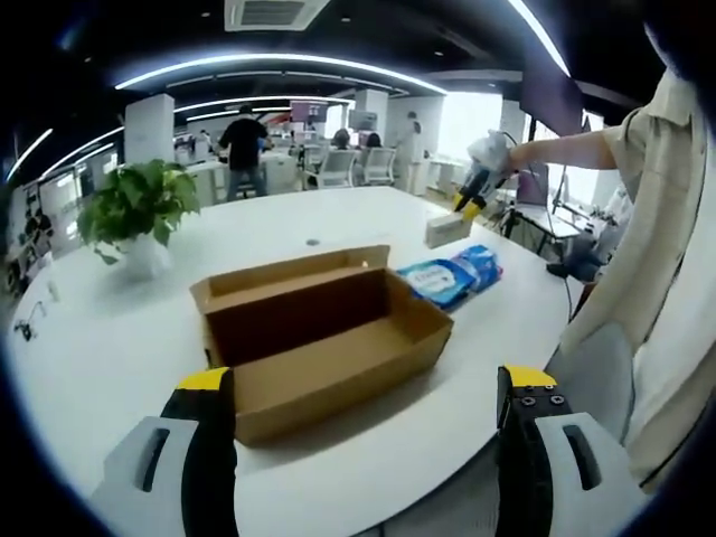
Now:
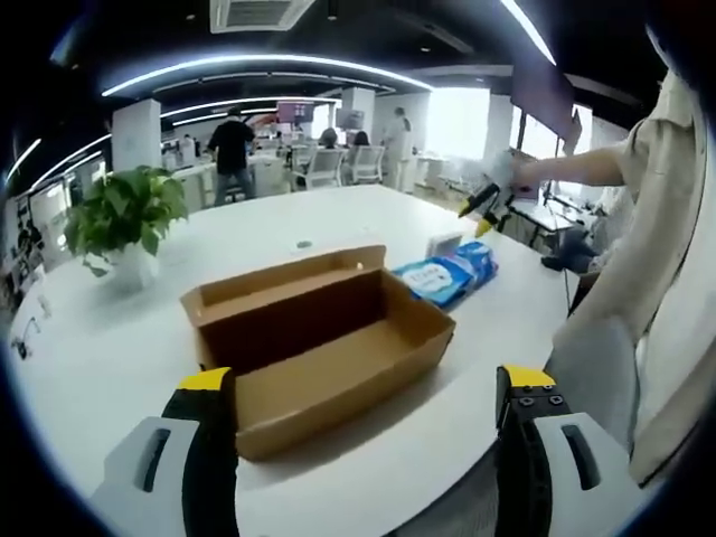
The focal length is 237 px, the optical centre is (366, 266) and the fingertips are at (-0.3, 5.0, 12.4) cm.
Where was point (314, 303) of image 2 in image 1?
[318, 298]
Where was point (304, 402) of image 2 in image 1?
[304, 391]
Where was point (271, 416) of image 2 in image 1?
[271, 403]
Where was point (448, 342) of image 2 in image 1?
[446, 340]
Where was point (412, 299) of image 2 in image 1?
[414, 298]
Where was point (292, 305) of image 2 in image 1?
[297, 299]
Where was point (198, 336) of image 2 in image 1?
[205, 322]
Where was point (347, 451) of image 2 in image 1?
[345, 439]
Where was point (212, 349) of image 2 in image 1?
[217, 337]
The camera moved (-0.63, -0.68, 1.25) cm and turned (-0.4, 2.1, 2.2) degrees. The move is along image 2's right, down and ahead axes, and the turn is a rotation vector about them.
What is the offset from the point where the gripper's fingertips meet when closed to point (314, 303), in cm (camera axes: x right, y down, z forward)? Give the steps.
In image 1: (318, 298)
Lens distortion: small
Corrected for the turn = (318, 298) rotated by (0.4, -2.1, -2.2) degrees = (310, 299)
Shift in x = 310 - 314 = -4 px, too small to triangulate
Depth ≈ 32.4 cm
Right of the camera ≈ -7.3 cm
Down from the camera ≈ 5.2 cm
Offset = (right, down, depth) - fingertips = (-7.3, 5.2, 32.4) - (-0.3, 5.0, 12.4) = (-7.0, 0.2, 20.0) cm
If I closed now, would that point be between the fingertips? no
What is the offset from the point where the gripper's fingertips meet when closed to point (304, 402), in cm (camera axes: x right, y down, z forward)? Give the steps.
In image 1: (304, 391)
Lens distortion: too large to triangulate
Depth ≈ 25.4 cm
Right of the camera ≈ -7.8 cm
Down from the camera ≈ 17.1 cm
Offset = (right, down, depth) - fingertips = (-7.8, 17.1, 25.4) - (-0.3, 5.0, 12.4) = (-7.5, 12.1, 13.0) cm
If I closed now, would that point be between the fingertips? no
